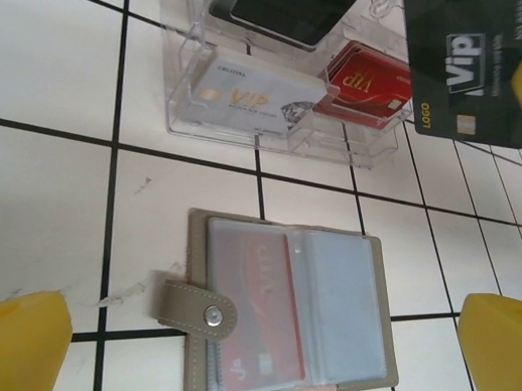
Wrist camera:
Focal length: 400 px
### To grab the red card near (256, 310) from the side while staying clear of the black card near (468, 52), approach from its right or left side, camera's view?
left

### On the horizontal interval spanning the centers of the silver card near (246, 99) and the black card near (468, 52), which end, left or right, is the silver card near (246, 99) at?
left

